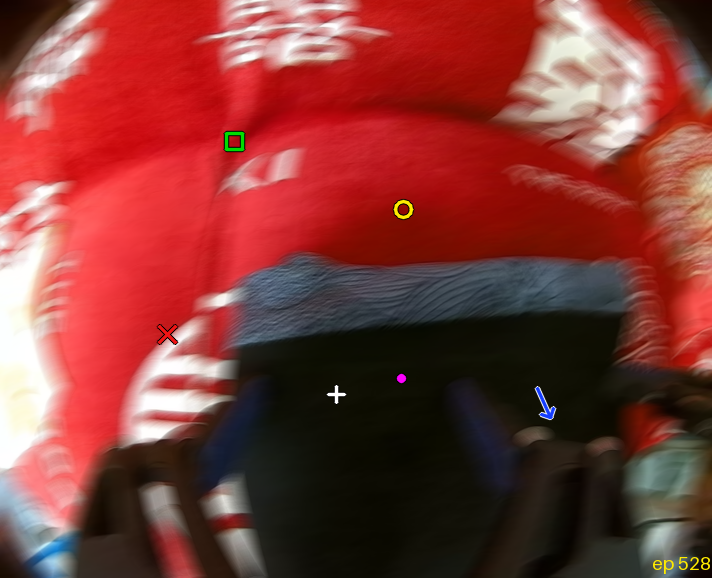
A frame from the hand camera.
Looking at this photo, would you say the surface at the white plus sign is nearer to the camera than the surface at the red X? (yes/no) yes
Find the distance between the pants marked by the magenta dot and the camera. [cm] 10.4
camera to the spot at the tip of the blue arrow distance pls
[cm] 9.6
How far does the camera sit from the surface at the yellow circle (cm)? 21.8
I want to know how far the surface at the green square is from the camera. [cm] 24.1
